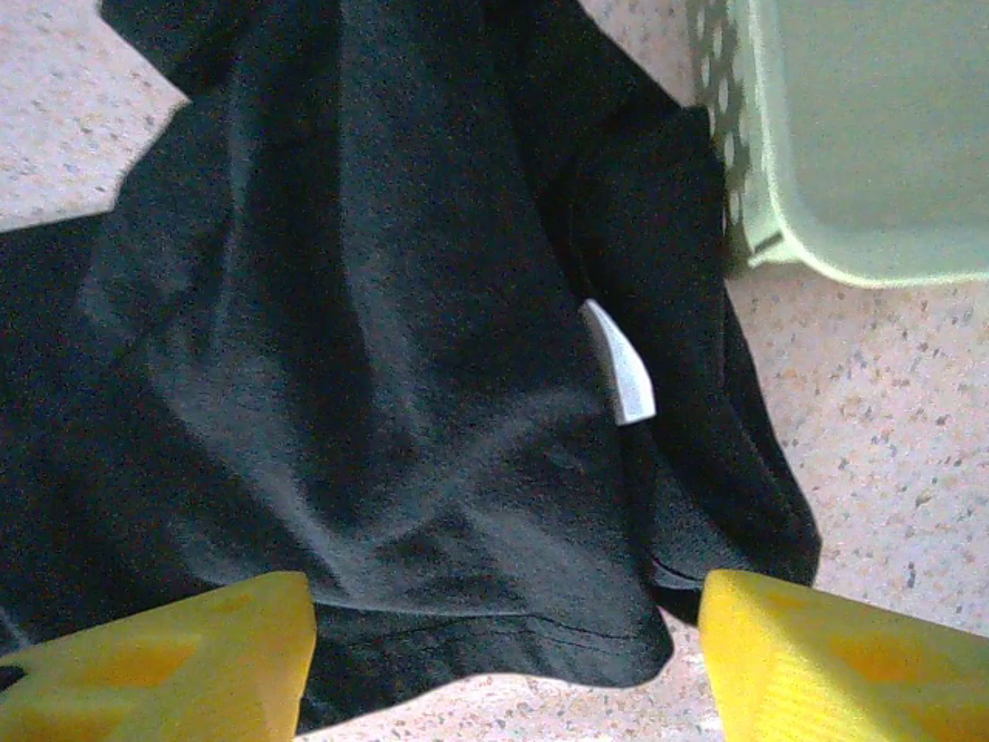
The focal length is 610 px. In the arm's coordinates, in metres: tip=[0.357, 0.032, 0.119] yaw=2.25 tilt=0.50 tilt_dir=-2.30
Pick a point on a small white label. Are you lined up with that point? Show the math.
Small white label: at (618, 365)
Where the gripper would land: (524, 528)
Error right in the image ≈ 0.022 m
Error up in the image ≈ 0.039 m
Image right, in the arm's axes = (cos(yaw), sin(yaw)) = (cos(2.25), sin(2.25)) = (-0.628, 0.778)
Image up, in the arm's axes = (-sin(yaw), cos(yaw)) = (-0.778, -0.628)
Move = error right · image right + error up · image up = 0.022 · (-0.628, 0.778) + 0.039 · (-0.778, -0.628) = (-0.044, -0.007) m
Goal = tip + move = (0.357, 0.032) + (-0.044, -0.007) = (0.313, 0.025) m
Distance to move = √((-0.044)² + (-0.007)²) = 0.045 m
Lined up (within 0.02 m)? 0.045 ≥ 0.02, so no
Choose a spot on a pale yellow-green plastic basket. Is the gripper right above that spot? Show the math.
Pale yellow-green plastic basket: at (864, 139)
Where the gripper would land: (524, 528)
Error right in the image ≈ 0.105 m
Error up in the image ≈ 0.112 m
Image right, in the arm's axes = (cos(yaw), sin(yaw)) = (cos(2.25), sin(2.25)) = (-0.628, 0.778)
Image up, in the arm's axes = (-sin(yaw), cos(yaw)) = (-0.778, -0.628)
Move = error right · image right + error up · image up = 0.105 · (-0.628, 0.778) + 0.112 · (-0.778, -0.628) = (-0.153, 0.011) m
Goal = tip + move = (0.357, 0.032) + (-0.153, 0.011) = (0.204, 0.043) m
Distance to move = √((-0.153)² + 0.011²) = 0.153 m
Lined up (within 0.02 m)? 0.153 ≥ 0.02, so no
